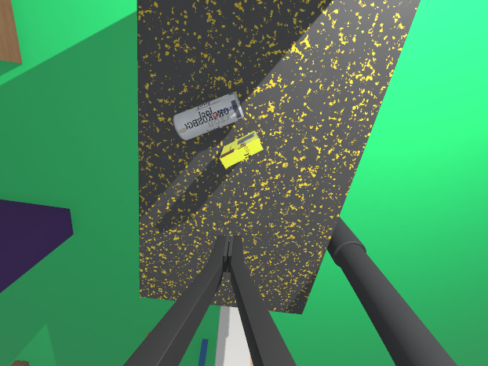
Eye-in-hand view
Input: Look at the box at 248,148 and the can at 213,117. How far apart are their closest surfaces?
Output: 3.6 centimeters.
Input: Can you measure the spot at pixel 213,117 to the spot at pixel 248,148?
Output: 9.8 centimeters.
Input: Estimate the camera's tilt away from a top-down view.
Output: 21 deg.
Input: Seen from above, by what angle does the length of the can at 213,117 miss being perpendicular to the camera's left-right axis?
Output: 72 deg.
